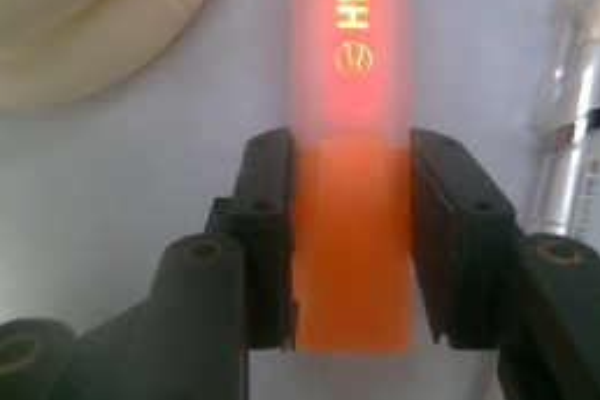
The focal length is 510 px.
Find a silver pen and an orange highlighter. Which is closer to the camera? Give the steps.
Silver pen: at (594, 3), depth ≈ 12.1 cm
Orange highlighter: at (350, 263), depth ≈ 7.9 cm
Comparison: 7.9 < 12.1
Closer to the camera: orange highlighter
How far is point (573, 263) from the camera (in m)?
0.063
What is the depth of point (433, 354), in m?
0.117
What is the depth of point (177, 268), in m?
0.063
